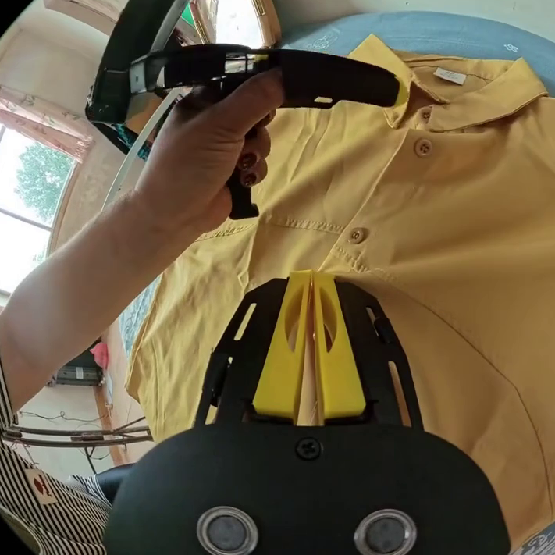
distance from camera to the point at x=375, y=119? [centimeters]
The point at x=375, y=119 sits about 19.3 cm away.
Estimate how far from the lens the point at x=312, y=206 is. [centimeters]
The point at x=312, y=206 sits about 22.0 cm away.
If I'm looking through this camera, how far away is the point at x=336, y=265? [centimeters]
I'd estimate 18.7 cm.
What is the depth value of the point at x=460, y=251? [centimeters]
12.7 cm or so.
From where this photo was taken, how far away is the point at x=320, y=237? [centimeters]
20.8 cm.
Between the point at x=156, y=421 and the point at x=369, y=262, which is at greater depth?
The point at x=156, y=421.
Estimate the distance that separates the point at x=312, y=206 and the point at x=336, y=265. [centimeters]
About 7.4 cm, straight-line.
